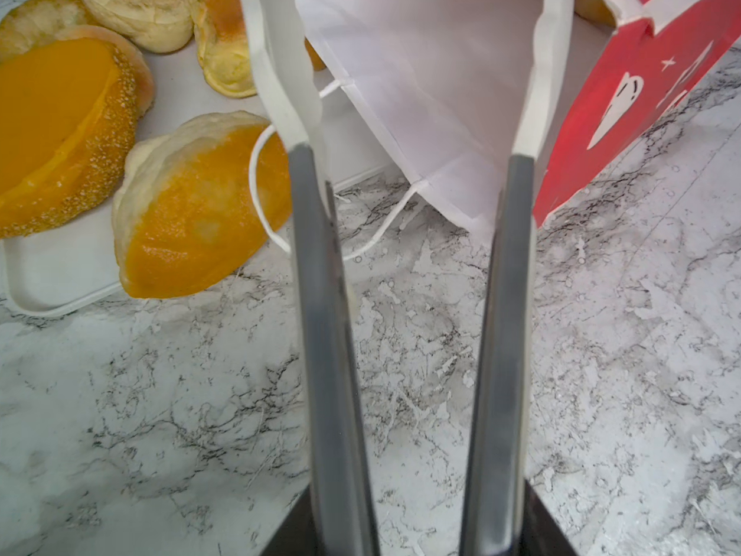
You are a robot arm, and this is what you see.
If the gripper moves 8 centimetres in the direction it points, is it still short of the orange bread at pixel 11,160, or not?
yes
you need to point at the orange bread at pixel 11,160 - up or down in your camera picture? Reply in plain English.
Up, as the camera sees it.
How far left or right should I steer the arm to line up with the orange bread at pixel 11,160? Answer in centimeters. Reply in plain English.
About 25.1 centimetres to the left.
